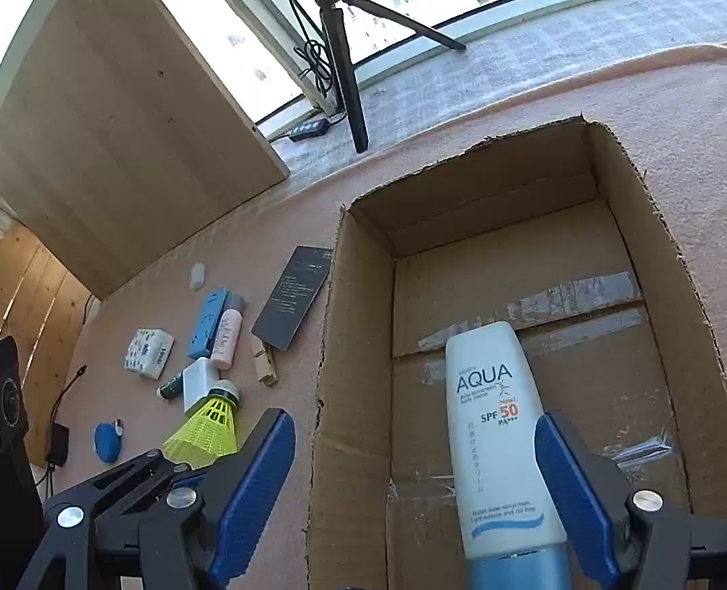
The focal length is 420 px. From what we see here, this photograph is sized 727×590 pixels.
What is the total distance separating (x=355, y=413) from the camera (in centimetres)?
21.6

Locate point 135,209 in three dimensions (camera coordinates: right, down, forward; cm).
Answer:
(-34.9, -13.0, 55.7)

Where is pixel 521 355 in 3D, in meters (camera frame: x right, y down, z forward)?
(0.078, 0.030, 0.194)

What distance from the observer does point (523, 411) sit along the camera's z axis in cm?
17.0

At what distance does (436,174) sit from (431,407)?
0.448ft

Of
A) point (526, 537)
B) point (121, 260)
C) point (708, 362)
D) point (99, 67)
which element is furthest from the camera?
point (121, 260)

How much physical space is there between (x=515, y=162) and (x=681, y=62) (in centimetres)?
22.4

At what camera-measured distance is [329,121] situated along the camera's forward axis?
515mm

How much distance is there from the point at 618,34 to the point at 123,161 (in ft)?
2.073

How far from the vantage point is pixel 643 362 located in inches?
6.63

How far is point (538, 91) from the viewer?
31.4 cm

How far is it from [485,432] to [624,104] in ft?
0.902

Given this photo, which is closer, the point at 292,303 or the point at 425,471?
the point at 425,471

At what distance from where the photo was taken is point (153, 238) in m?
0.599

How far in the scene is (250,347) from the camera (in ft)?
1.171

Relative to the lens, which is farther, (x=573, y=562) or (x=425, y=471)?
(x=425, y=471)

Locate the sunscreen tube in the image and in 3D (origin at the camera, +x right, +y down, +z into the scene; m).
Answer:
(502, 463), at (0.057, 0.071, 0.157)

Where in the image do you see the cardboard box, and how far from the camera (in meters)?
[701,338], 0.113 meters

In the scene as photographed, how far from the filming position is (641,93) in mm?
252
